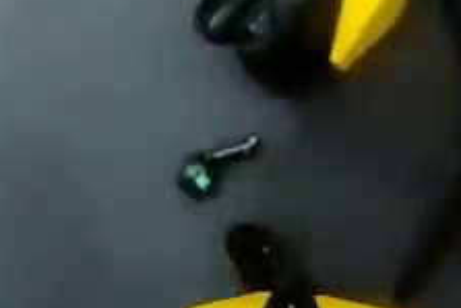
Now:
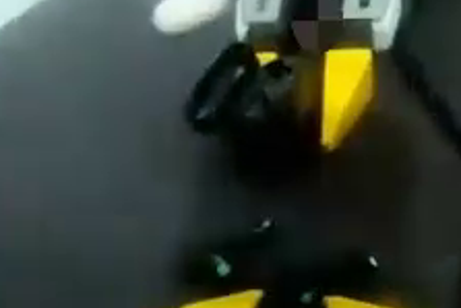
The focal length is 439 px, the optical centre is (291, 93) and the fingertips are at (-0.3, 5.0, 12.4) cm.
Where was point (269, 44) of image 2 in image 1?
out of view
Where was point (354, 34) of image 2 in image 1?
out of view
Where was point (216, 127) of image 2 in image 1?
[224, 37]
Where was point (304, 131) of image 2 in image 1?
[316, 49]
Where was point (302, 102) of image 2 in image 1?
[316, 18]
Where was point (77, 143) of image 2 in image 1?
[115, 27]
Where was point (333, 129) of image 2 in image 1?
[346, 49]
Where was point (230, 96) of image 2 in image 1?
[245, 3]
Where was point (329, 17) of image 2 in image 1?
out of view
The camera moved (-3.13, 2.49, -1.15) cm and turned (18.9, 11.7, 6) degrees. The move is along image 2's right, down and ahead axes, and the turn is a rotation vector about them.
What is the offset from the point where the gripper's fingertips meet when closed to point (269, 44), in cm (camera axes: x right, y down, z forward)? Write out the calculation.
In image 1: out of view, so can't triangulate
Estimated depth ≈ 22.1 cm
Right of the camera = (x - centre x) · depth / focal length = (269 - 291) · 22.1 / 439 = -1.1 cm
Down from the camera = (y - centre y) · depth / focal length = (44 - 93) · 22.1 / 439 = -2.5 cm
Offset = (right, down, depth) - fingertips = (-1.1, -2.5, 22.1) - (-0.3, 5.0, 12.4) = (-0.8, -7.5, 9.7) cm
Is that point where the fingertips would close? no
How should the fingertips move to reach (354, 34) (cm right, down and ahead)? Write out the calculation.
In image 1: out of view, so can't triangulate
Estimated depth ≈ 21.4 cm
Right of the camera = (x - centre x) · depth / focal length = (354 - 291) · 21.4 / 439 = 3.1 cm
Down from the camera = (y - centre y) · depth / focal length = (34 - 93) · 21.4 / 439 = -2.9 cm
Offset = (right, down, depth) - fingertips = (3.1, -2.9, 21.4) - (-0.3, 5.0, 12.4) = (3.4, -7.9, 9.0) cm
Is that point where the fingertips would close? no
